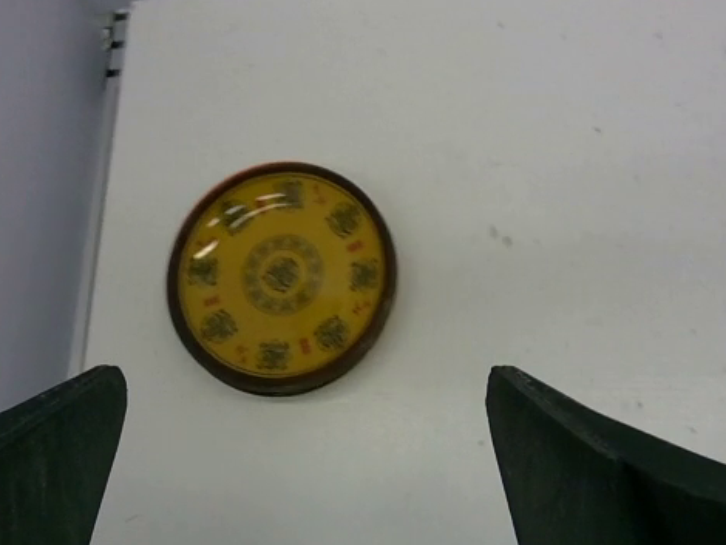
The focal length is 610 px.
What's the depth to the spot at pixel <457, 328>? A rough figure will do.
=> 388 mm.
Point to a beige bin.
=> I can't see the beige bin here.
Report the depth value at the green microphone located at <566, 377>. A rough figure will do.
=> I don't see the green microphone anywhere in the frame.
What distance separates the spot at pixel <644, 159> from the camera? A rough figure will do.
=> 402 mm.
Do you have the worktop in sight? Reply YES or NO.
=> YES.
